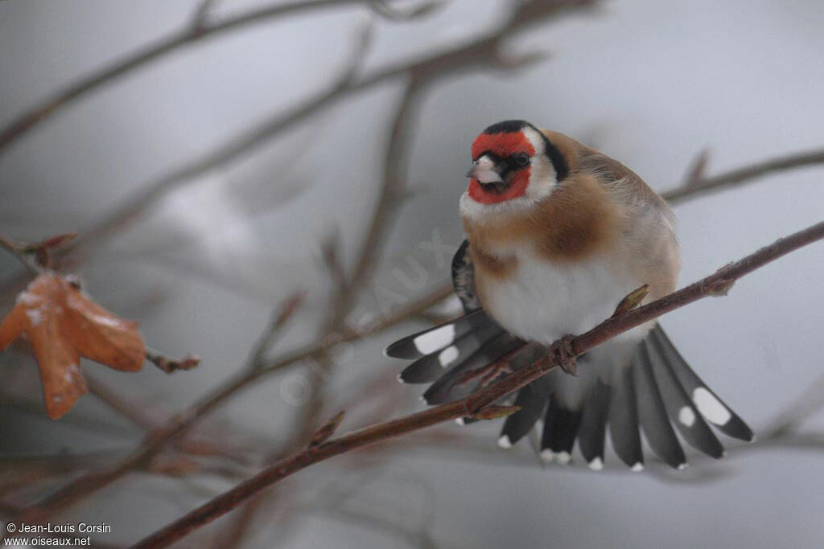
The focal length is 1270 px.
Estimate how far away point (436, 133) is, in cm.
53.1
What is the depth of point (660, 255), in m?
0.366
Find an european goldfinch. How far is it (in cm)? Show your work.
Position in the image: (559, 290)
Edge pixels: (488, 128), (641, 469)
Size in pixels = sqrt((641 - 488)^2 + (469 - 128)^2) = 374 px
True size ≈ 11.0 cm
Depth = focal length * true size / size in pixels = 1270 * 11.0 / 374 = 37.4 cm
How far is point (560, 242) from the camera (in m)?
0.368
